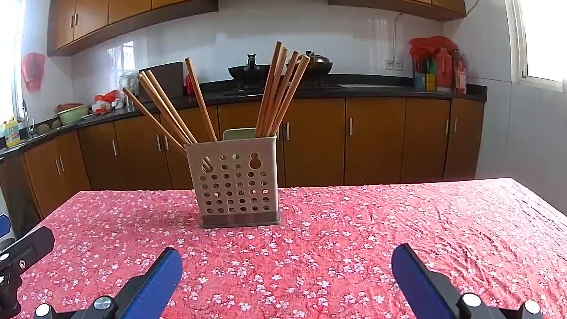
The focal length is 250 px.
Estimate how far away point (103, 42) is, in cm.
164.1
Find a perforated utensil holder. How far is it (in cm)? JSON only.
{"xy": [234, 174], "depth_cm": 36.0}
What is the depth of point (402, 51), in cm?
182.1
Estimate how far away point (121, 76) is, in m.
1.656
